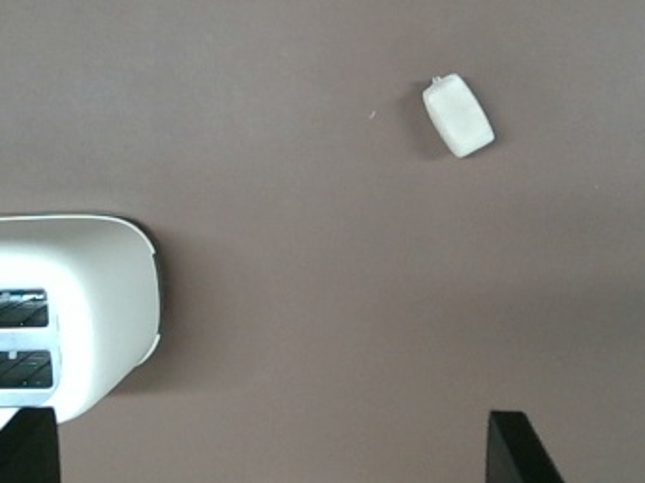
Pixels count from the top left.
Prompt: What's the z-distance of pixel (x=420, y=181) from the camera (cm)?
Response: It's about 61.5 cm away.

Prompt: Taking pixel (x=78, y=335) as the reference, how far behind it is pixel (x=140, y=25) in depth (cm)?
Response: Close to 12.5 cm.

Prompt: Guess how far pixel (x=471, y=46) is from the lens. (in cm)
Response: Pixel (x=471, y=46) sits about 59.9 cm away.

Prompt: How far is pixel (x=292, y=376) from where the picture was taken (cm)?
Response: It's roughly 64.1 cm from the lens.

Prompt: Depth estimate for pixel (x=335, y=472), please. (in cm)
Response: Pixel (x=335, y=472) sits about 64.9 cm away.

